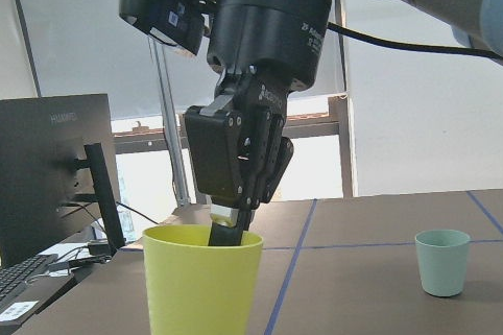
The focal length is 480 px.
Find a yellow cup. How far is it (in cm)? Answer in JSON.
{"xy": [199, 286], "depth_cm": 31.1}
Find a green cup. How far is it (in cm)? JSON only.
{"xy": [444, 249], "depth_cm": 69.0}
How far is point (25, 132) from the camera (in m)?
0.971
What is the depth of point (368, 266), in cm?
85.5
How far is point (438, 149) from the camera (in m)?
2.331
